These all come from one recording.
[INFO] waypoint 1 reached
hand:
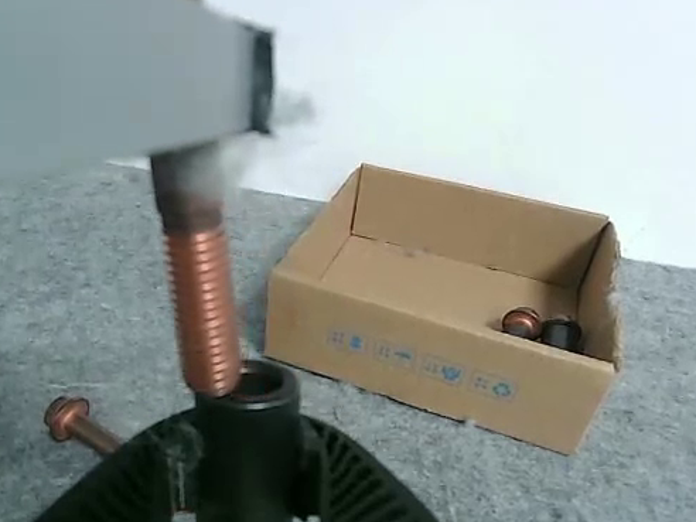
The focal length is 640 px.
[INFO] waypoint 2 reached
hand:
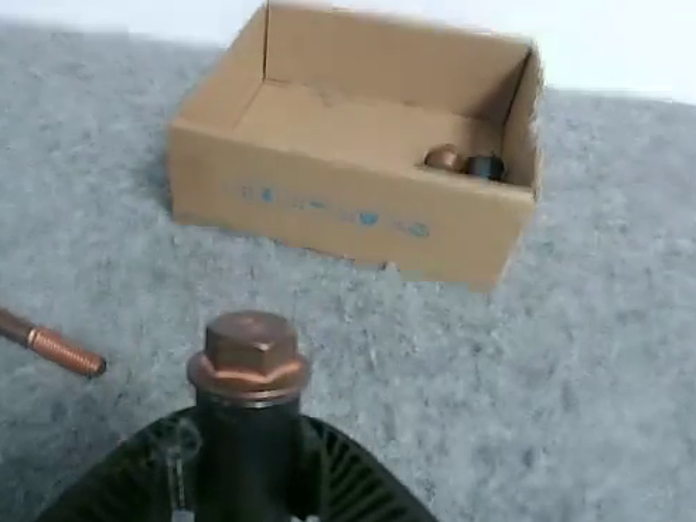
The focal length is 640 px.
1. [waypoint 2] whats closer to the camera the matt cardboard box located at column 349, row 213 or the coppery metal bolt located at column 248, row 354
The coppery metal bolt
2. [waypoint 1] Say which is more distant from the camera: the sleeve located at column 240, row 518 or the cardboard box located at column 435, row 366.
The cardboard box
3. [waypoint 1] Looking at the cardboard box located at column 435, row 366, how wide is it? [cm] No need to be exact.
About 16 centimetres
